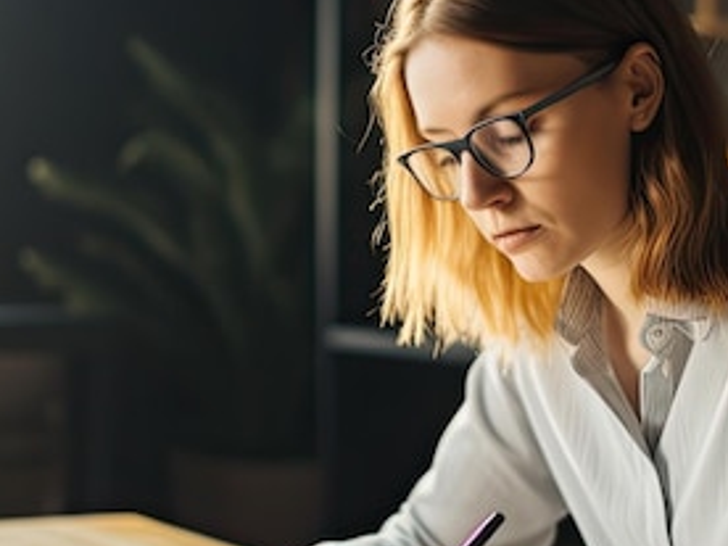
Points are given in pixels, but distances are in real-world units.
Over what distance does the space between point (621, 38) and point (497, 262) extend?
277 millimetres

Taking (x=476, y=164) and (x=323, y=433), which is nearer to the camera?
(x=476, y=164)

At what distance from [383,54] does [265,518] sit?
2.51 metres

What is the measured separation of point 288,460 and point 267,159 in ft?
2.03

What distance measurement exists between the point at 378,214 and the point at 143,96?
0.67m

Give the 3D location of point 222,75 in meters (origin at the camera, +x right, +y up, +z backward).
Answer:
(-0.31, 0.44, -4.72)

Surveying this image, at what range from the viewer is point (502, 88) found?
173cm

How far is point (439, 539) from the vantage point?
6.47ft

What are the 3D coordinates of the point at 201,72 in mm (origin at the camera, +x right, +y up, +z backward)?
(-355, 439, -4693)

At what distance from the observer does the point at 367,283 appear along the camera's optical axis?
165 inches

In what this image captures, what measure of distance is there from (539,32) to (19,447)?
8.63ft

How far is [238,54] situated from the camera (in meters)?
4.74

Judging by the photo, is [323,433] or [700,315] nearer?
[700,315]

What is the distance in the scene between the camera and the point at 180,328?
4.35m

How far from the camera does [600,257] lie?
186cm

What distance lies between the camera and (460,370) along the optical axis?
4.28m

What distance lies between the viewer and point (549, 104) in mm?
1737

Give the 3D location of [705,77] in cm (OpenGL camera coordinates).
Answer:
(30, 17, -184)

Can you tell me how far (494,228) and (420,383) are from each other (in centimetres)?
262

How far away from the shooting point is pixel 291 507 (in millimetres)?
4291

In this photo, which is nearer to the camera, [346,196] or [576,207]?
[576,207]
